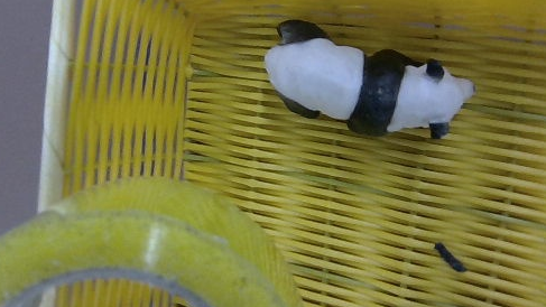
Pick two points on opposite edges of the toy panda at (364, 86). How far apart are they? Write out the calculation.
Physical size ≈ 8.1 cm
Endpoints: (265, 57), (454, 114)
Size in the image = √((454 - 265)² + (114 - 57)²) = 197 px
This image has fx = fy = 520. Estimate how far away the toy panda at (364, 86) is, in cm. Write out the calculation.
Depth = focal length · physical size / size in the image = 520 · 8.1 / 197 = 21.4 cm
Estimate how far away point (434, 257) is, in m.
0.239
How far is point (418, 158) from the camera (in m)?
0.239
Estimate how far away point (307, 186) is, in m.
0.256
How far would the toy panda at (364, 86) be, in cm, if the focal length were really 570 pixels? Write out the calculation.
Depth = focal length · physical size / size in the image = 570 · 8.1 / 197 = 23.4 cm
